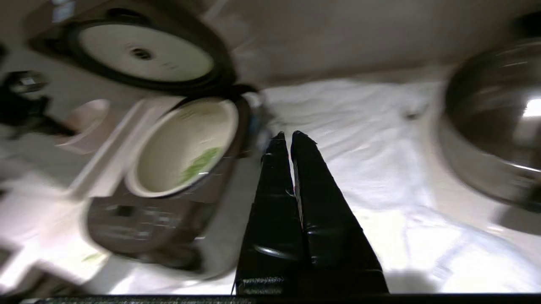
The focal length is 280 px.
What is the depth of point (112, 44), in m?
0.444
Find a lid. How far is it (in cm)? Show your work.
Pixel: (181, 74)
Opposite edges: (79, 63), (226, 49)
Size in the image = √((226 − 79)² + (63 − 49)²) = 148 px
Physical size ≈ 25.5 cm
Distance = focal length × physical size / size in the image = 280 × 25.5 / 148 = 48.2 cm
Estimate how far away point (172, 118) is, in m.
0.589
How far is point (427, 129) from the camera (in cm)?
48.0
